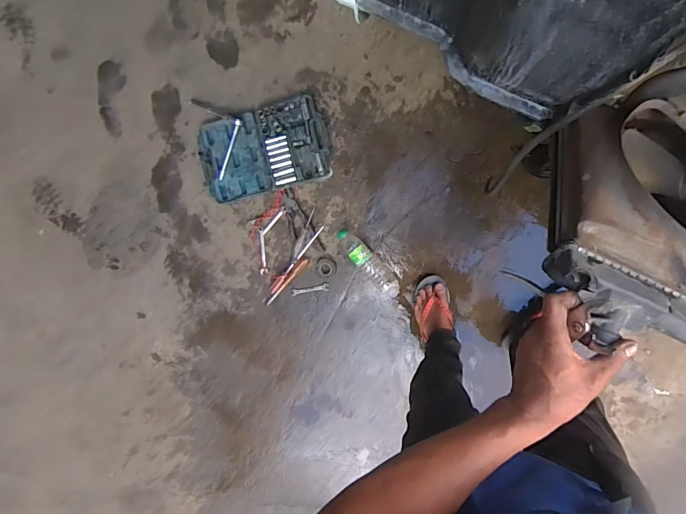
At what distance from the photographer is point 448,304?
1251mm

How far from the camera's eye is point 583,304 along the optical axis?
0.43 meters

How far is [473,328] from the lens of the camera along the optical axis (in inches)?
49.97

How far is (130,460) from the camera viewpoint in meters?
1.44

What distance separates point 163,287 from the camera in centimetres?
138.3

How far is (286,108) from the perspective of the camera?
1244 millimetres

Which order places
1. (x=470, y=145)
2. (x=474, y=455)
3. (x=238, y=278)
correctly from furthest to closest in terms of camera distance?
(x=238, y=278), (x=470, y=145), (x=474, y=455)

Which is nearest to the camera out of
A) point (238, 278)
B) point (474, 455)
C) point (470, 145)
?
point (474, 455)

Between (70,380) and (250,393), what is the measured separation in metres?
0.59

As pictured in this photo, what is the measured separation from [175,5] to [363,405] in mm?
1311

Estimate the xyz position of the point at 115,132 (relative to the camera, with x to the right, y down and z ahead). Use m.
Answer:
(-0.682, -0.376, 1.340)

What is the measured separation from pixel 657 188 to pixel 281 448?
124.2 cm

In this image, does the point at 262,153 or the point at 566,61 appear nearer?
the point at 566,61

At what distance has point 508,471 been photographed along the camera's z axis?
0.47m

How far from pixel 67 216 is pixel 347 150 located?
3.005ft

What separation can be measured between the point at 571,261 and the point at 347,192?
0.89m

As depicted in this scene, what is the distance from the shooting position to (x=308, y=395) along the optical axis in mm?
1352

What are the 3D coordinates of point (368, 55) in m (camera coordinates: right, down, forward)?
(0.074, -0.570, 1.216)

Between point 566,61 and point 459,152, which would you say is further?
point 459,152

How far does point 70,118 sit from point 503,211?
132.6 cm

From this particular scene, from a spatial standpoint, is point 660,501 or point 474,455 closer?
point 474,455

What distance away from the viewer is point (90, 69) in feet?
4.38

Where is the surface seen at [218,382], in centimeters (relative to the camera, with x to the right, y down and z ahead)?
(-39.0, 39.6, 138.0)
